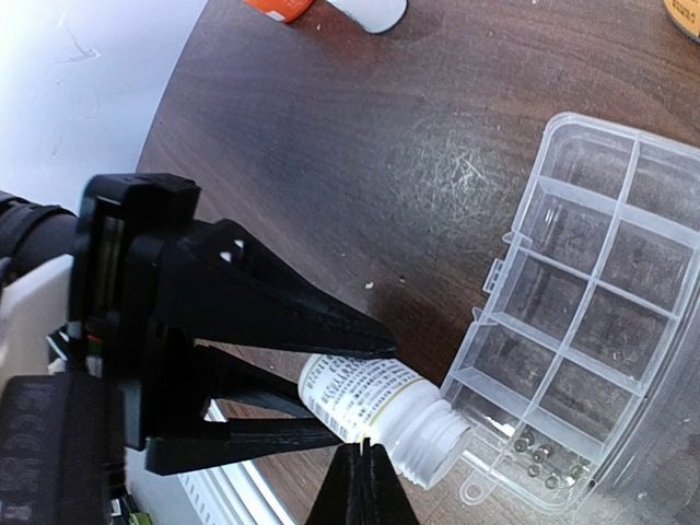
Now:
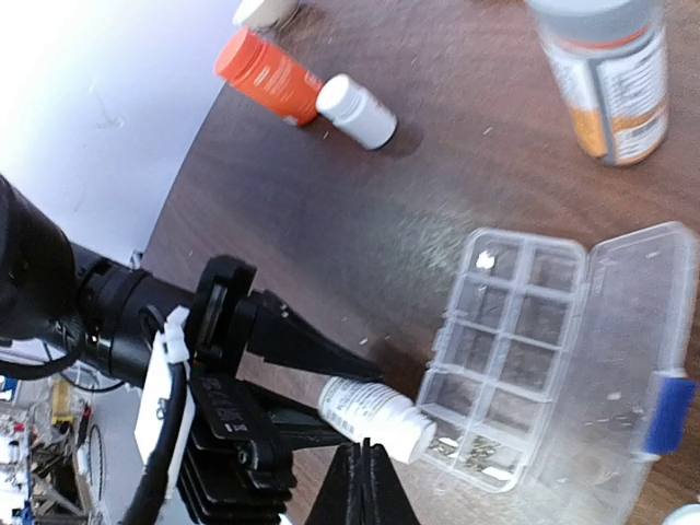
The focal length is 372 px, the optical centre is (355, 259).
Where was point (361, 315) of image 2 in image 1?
[366, 249]
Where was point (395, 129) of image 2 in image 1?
[406, 7]
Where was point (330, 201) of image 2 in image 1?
[324, 103]
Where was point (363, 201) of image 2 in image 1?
[366, 98]
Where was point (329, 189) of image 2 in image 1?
[323, 88]
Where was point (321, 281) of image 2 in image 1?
[312, 205]
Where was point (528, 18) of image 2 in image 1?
out of view
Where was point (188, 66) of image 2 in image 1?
out of view
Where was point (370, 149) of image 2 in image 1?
[374, 33]
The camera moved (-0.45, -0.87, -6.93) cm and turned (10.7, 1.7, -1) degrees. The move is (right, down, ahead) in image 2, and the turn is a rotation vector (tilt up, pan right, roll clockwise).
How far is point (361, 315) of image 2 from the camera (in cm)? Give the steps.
Same point in image 1: (366, 249)
Lens distortion: small
Without the rotation = (366, 249) rotated by (-10.7, -1.7, 1) degrees = (355, 319)
Disparity in x = 355 − 361 = -6 px, too small to triangulate
Depth by eye ≈ 24.9 cm
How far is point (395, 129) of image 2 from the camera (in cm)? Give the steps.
Same point in image 1: (406, 7)
Lens distortion: too large to triangulate
Depth by eye ≈ 27.8 cm
